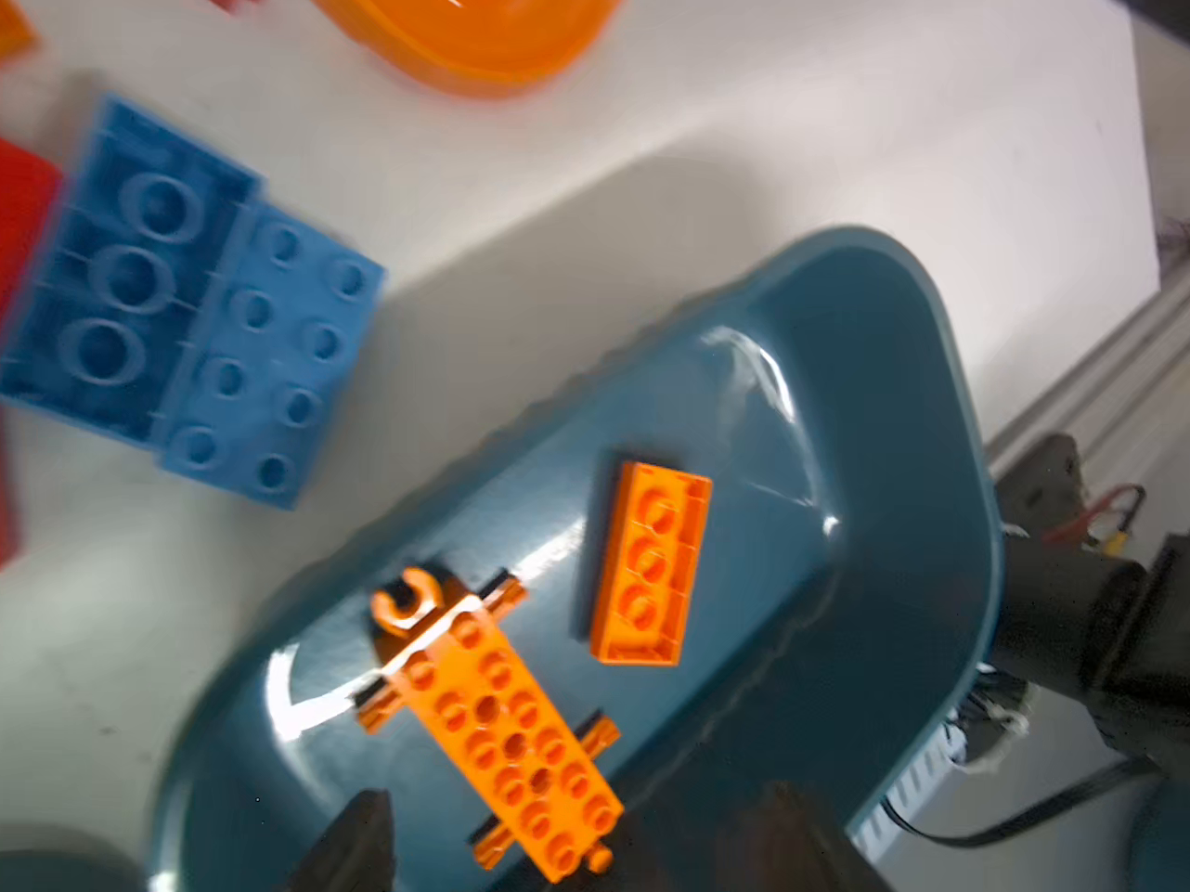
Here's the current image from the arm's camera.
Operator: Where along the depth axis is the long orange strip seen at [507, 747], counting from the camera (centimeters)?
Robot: 19.6 centimeters.
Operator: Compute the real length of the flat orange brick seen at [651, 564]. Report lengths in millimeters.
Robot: 66 millimeters.
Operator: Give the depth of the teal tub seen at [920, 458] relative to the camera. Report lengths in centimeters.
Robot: 22.5 centimeters.
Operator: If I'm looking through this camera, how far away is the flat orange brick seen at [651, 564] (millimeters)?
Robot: 220 millimeters.
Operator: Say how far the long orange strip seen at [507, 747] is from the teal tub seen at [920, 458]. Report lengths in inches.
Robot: 6.7 inches.
